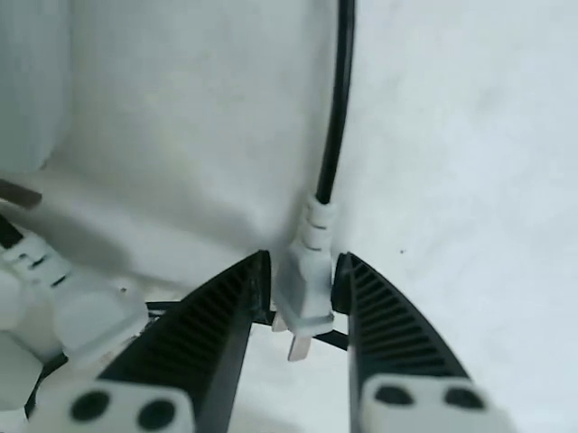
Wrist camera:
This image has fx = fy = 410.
In terms of distance to the camera, between the spot at column 114, row 387 and the spot at column 483, row 287 the larger belongs to the spot at column 483, row 287.
In terms of distance to the camera, between the spot at column 413, row 92 and the spot at column 427, row 202 the larger belongs to the spot at column 427, row 202.
In terms of distance to the camera, between the spot at column 241, row 393 and the spot at column 119, row 91 the larger belongs to the spot at column 241, row 393.
The spot at column 368, row 33 has a depth from the camera of 8.3cm.
